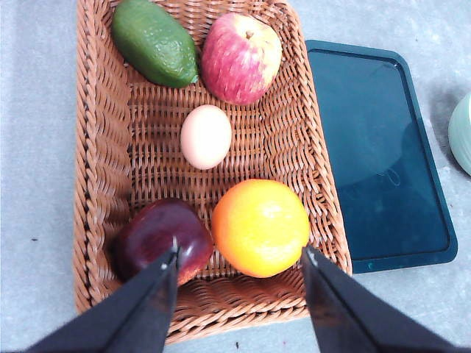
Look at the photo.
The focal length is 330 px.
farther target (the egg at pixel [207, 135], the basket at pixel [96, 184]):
The egg.
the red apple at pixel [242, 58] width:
3 inches.
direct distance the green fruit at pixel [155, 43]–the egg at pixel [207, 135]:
3 inches.
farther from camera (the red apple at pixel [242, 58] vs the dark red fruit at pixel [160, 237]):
The red apple.
